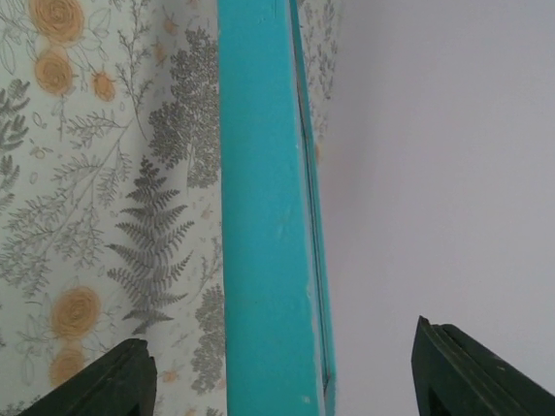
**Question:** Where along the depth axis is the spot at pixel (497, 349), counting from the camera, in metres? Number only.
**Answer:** 0.492

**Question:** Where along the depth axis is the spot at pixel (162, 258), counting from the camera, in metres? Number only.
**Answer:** 0.384

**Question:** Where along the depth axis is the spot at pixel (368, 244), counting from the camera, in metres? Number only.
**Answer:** 0.599

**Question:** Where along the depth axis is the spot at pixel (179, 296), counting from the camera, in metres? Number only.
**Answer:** 0.406

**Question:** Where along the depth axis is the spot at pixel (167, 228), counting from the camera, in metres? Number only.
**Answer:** 0.386

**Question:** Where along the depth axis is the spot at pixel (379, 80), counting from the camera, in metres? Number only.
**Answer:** 0.626

